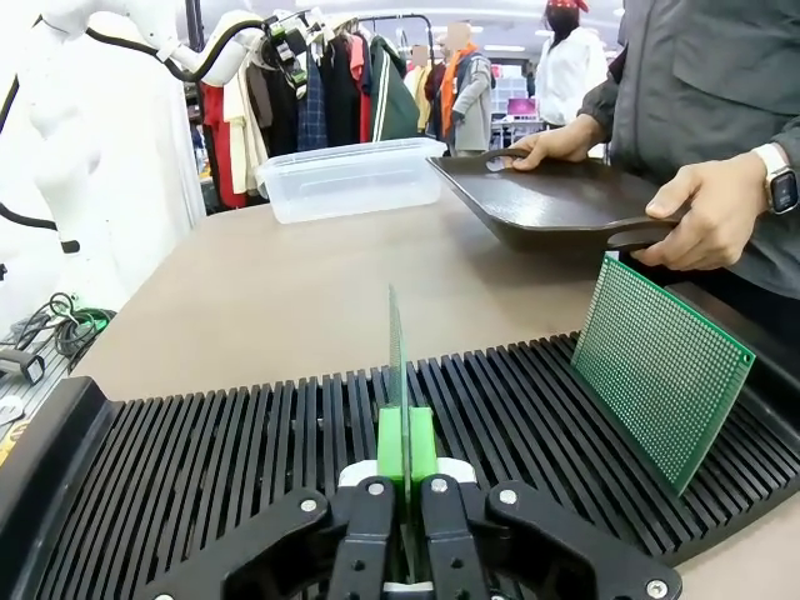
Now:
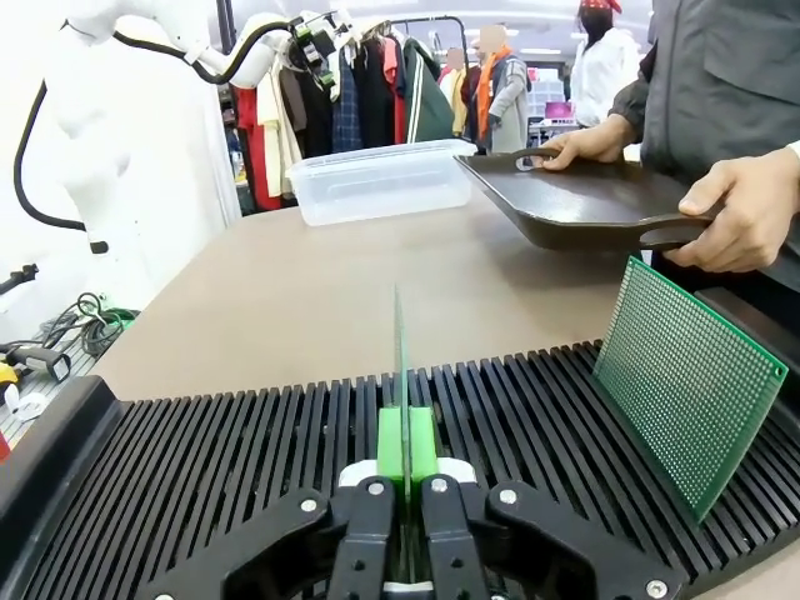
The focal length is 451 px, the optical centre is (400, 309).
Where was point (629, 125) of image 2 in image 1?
[598, 126]
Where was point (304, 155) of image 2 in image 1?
[269, 152]
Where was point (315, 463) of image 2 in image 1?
[315, 457]
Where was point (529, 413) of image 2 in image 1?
[514, 401]
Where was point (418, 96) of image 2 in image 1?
[384, 94]
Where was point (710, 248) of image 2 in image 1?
[676, 248]
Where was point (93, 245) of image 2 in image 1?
[64, 244]
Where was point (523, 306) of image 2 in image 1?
[498, 302]
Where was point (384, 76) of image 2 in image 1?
[350, 74]
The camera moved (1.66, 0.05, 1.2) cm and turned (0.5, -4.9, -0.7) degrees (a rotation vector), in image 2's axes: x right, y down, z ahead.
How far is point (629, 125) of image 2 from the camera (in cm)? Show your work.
Same point in image 1: (598, 126)
Lens distortion: too large to triangulate
Depth by eye ≈ 56.8 cm
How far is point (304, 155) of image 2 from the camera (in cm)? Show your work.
Same point in image 1: (269, 152)
Lens distortion: too large to triangulate
Depth by eye ≈ 191.5 cm
